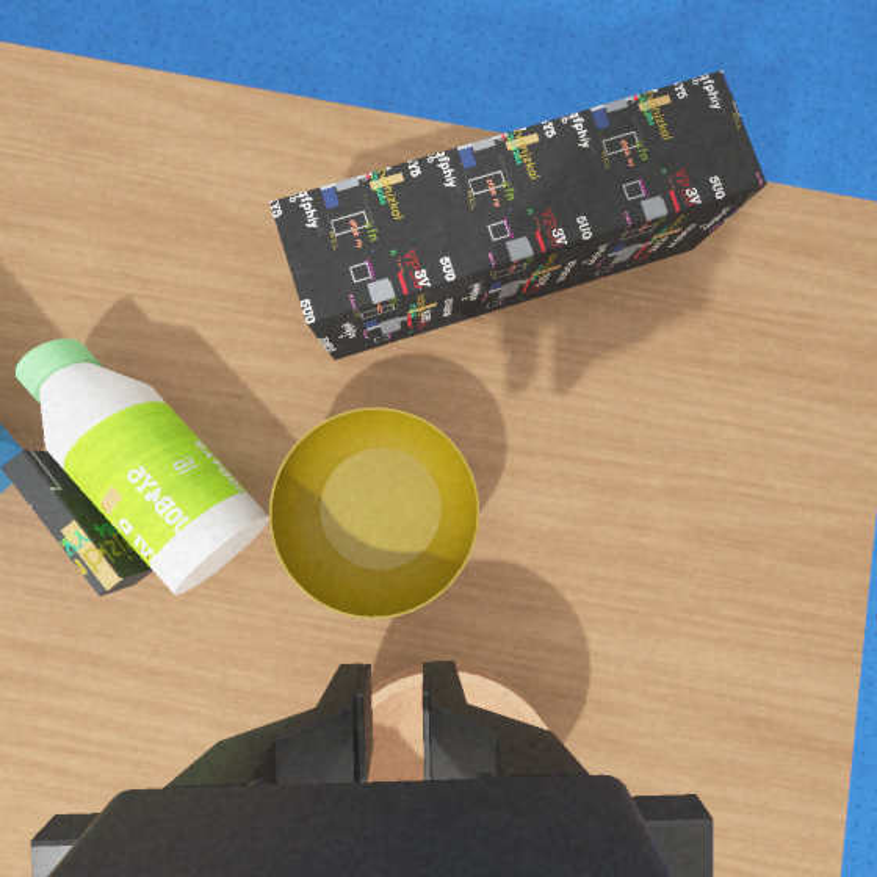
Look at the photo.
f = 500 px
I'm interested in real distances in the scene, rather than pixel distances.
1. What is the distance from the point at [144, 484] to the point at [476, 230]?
169 millimetres
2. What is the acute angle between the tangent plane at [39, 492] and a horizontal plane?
0°
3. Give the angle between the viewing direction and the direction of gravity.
5°
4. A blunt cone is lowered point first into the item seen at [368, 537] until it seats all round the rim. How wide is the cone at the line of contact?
89 millimetres
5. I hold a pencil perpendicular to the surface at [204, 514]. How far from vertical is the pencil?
31°
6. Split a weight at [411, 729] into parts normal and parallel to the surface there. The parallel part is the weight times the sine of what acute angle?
0°
